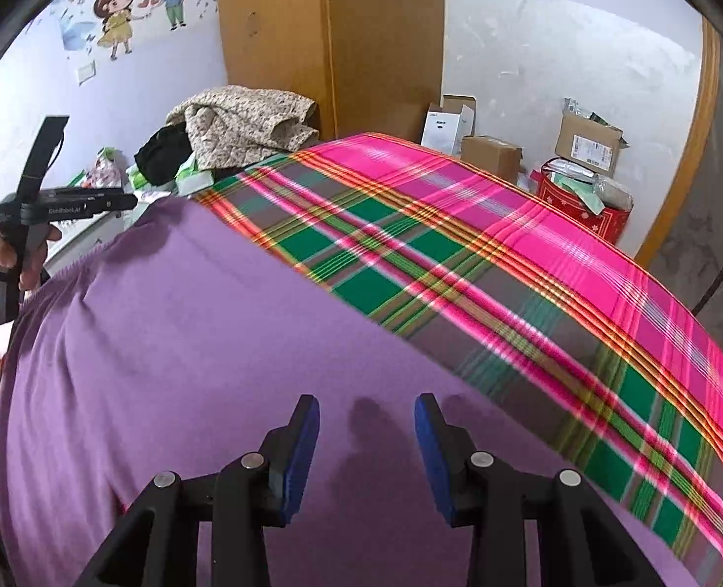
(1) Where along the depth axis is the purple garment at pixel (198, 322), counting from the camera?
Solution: approximately 19.1 cm
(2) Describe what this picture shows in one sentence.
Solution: A purple garment lies spread over a bed with a bright plaid cover, with black gripper jaws in the foreground and boxes in the background.
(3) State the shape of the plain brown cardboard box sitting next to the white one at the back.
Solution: It is a rectangular box.
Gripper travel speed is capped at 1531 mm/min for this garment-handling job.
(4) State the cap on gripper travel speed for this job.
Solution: 1531 mm/min
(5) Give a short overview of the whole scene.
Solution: A purple garment is draped over a surface covered in pink, green and grey plaid fabric, with two black gripper jaws in front of it and another black gripper with a hand near it at the left. Behind the bed are a few boxes, a red container of odds and ends, and a bunched-up spotted cloth. The walls are pale, with cartoon figures on the one at the upper left, and there is a brown wooden panel at the back.
